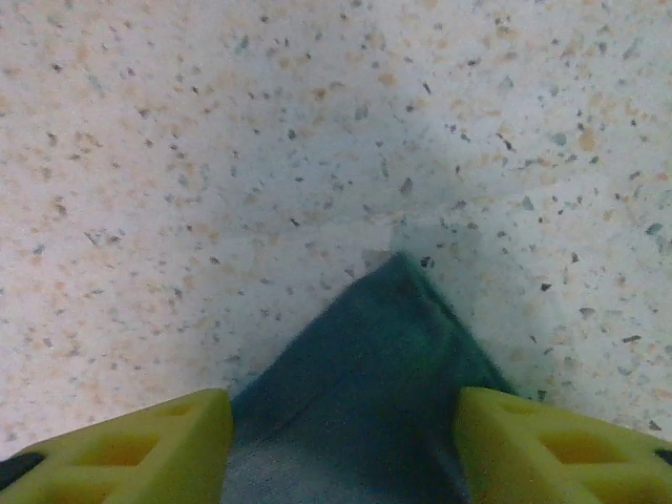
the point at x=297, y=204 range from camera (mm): 101
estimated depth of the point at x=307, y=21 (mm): 102
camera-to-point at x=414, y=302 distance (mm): 93
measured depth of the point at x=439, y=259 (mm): 95
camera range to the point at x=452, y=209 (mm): 95
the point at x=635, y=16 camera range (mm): 88
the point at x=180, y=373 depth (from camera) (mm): 106
